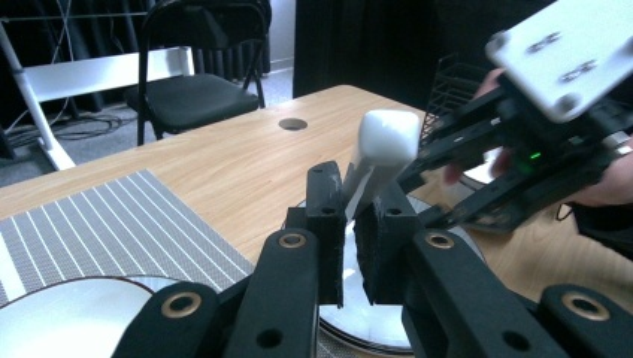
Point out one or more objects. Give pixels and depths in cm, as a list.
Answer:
- thin white stick (384, 137): 5.6 cm

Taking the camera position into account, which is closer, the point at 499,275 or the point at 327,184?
the point at 327,184

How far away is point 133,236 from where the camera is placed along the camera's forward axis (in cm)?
32.4

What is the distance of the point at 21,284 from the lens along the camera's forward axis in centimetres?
27.2

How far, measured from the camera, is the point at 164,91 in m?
1.135

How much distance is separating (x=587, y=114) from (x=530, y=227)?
0.272 meters

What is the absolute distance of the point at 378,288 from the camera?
0.080 metres

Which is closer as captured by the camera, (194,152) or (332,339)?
(332,339)

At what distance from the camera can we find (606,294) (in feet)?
1.009

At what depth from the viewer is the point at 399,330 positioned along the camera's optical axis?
0.245 meters

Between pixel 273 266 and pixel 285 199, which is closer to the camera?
pixel 273 266

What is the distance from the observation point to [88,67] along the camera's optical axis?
154.4cm

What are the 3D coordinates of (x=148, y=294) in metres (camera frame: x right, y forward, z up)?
(-0.100, 0.191, -0.068)

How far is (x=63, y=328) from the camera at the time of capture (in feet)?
0.627

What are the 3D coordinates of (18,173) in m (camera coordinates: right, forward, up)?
(-1.312, 1.417, 0.026)

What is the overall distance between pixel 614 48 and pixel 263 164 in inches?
14.82

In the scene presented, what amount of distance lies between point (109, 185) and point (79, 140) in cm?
162.7

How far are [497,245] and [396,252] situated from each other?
333 millimetres
